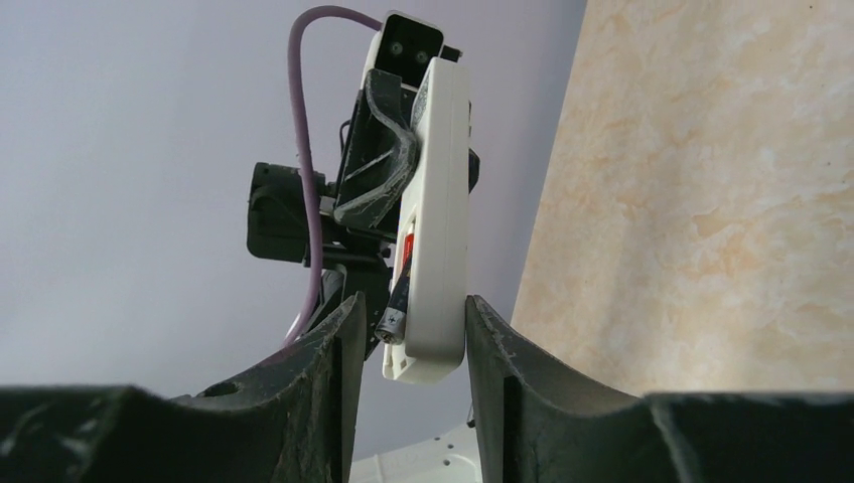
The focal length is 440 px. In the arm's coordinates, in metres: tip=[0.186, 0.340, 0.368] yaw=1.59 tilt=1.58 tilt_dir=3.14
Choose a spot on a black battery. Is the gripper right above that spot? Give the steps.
Black battery: at (394, 307)
Spot straight below the gripper: (415, 304)
Offset right in the image ≈ -0.005 m
Offset up in the image ≈ 0.000 m
Image right, in the arm's axes = (cos(yaw), sin(yaw)) = (cos(1.59), sin(1.59)) = (-0.019, 1.000)
Image up, in the arm's axes = (-sin(yaw), cos(yaw)) = (-1.000, -0.019)
Move = offset right · image right + offset up · image up = -0.005 · (-0.019, 1.000) + 0.000 · (-1.000, -0.019) = (0.000, -0.005) m
New position = tip + move = (0.186, 0.340) + (0.000, -0.005) = (0.186, 0.335) m
Distance to move = √(0.000² + (-0.005)²) = 0.005 m
Lined up (within 0.02 m)? 0.005 < 0.02, so yes
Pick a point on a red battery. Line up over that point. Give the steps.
Red battery: at (409, 249)
Spot straight below the gripper: (415, 304)
Offset right in the image ≈ -0.003 m
Offset up in the image ≈ 0.026 m
Image right, in the arm's axes = (cos(yaw), sin(yaw)) = (cos(1.59), sin(1.59)) = (-0.019, 1.000)
Image up, in the arm's axes = (-sin(yaw), cos(yaw)) = (-1.000, -0.019)
Move = offset right · image right + offset up · image up = -0.003 · (-0.019, 1.000) + 0.026 · (-1.000, -0.019) = (-0.026, -0.003) m
New position = tip + move = (0.186, 0.340) + (-0.026, -0.003) = (0.160, 0.337) m
Distance to move = √((-0.026)² + (-0.003)²) = 0.026 m
Lined up before the move (within 0.02 m)? 0.026 ≥ 0.02, so no
